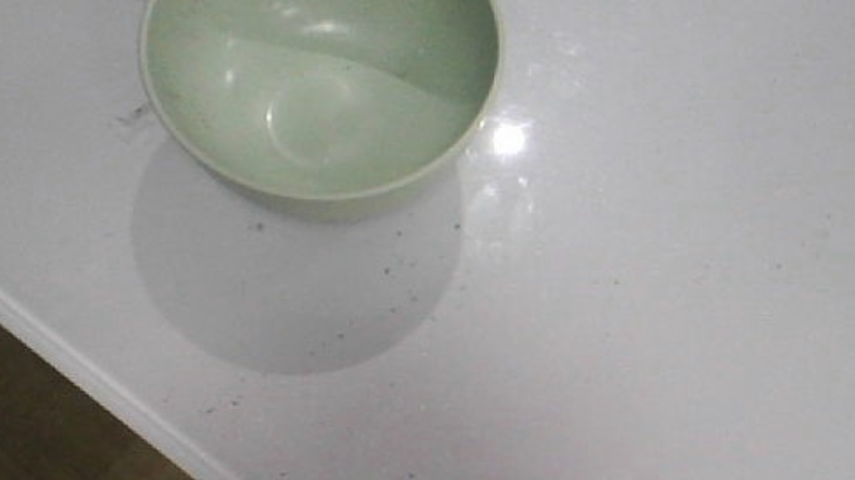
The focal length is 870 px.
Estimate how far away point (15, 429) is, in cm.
105.1
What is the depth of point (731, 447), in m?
0.344
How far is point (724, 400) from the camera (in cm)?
35.0
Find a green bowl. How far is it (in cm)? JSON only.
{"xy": [319, 63], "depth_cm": 38.9}
